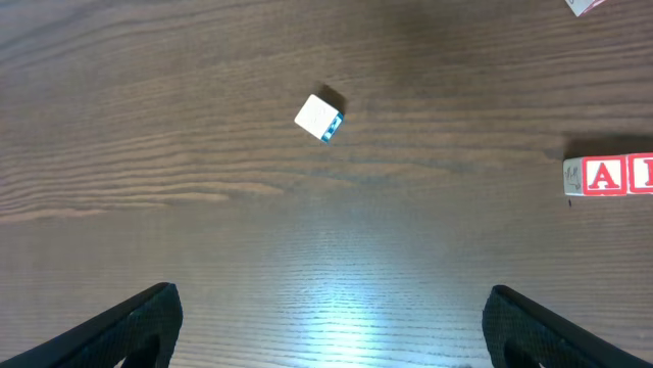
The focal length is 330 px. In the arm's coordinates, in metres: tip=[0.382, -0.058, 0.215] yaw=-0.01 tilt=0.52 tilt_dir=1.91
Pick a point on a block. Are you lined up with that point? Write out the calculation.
Block: at (318, 118)
Spot straight below the gripper: (373, 227)
Gap right in the image: about -0.046 m
Gap up in the image: about 0.100 m
Image right, in the arm's axes = (cos(yaw), sin(yaw)) = (cos(-0.01), sin(-0.01)) = (1.000, -0.010)
Image up, in the arm's axes = (-sin(yaw), cos(yaw)) = (0.010, 1.000)
Move = gap right * image right + gap up * image up = -0.046 * (1.000, -0.010) + 0.100 * (0.010, 1.000) = (-0.045, 0.100) m
New position = tip + move = (0.382, -0.058) + (-0.045, 0.100) = (0.337, 0.042) m
Length of the move = sqrt((-0.045)^2 + 0.100^2) = 0.110 m
Lined up (within 0.02 m)? 0.110 >= 0.02, so no
